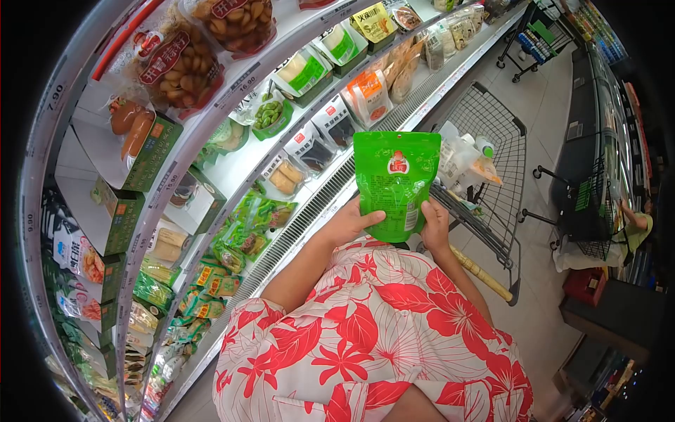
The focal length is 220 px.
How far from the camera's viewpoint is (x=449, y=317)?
24.2 cm

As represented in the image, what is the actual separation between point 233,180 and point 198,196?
13.9 centimetres

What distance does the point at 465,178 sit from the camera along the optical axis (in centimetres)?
83.8

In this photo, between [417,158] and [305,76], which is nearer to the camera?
[417,158]

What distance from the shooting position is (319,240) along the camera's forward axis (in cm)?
39.4

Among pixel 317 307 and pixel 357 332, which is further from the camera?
pixel 317 307

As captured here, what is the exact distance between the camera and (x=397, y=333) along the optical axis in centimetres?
21.5

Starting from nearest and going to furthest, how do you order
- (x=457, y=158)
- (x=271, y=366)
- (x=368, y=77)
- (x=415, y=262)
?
(x=271, y=366)
(x=415, y=262)
(x=368, y=77)
(x=457, y=158)

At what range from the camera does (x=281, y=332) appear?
0.737 ft

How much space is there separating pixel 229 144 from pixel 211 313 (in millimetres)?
869

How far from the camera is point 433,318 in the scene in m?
0.245

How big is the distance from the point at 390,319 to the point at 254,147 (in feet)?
1.861

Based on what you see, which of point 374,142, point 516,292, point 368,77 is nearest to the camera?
point 374,142

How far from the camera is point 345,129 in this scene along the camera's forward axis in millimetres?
865

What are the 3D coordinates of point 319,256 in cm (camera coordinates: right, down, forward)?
(-4.7, 6.6, 40.0)

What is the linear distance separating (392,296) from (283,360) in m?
0.174

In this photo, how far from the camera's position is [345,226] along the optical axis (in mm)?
382

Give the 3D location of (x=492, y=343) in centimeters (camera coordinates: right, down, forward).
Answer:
(20.1, 16.6, 20.7)

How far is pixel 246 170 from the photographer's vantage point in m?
0.565

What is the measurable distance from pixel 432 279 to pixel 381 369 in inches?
7.94

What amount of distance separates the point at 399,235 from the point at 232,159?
0.515 m

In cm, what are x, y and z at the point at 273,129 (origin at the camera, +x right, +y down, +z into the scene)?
(-19.7, -25.3, 53.5)

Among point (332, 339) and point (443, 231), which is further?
point (443, 231)
